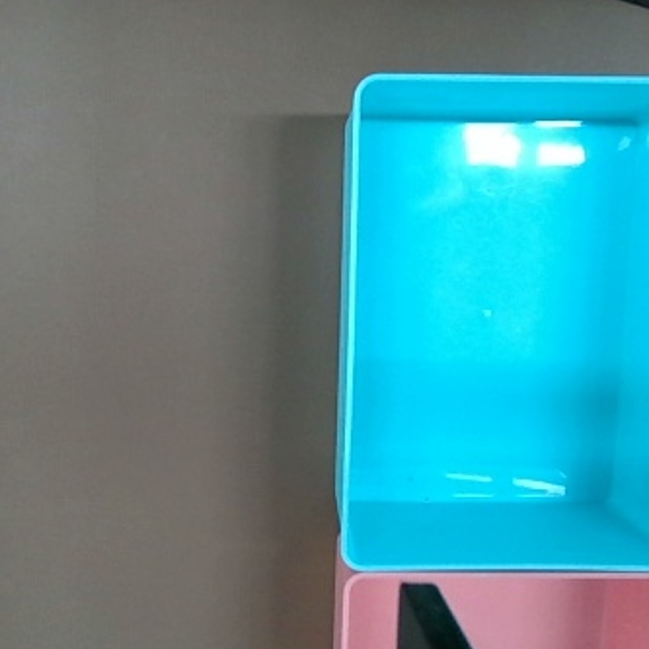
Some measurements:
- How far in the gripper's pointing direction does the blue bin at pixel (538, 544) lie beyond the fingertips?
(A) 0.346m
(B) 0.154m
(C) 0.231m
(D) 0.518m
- A
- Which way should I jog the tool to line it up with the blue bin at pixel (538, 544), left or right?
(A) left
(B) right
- B
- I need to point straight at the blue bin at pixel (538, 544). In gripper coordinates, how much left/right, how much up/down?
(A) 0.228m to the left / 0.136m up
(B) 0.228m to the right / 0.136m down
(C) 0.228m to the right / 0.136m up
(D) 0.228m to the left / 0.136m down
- B
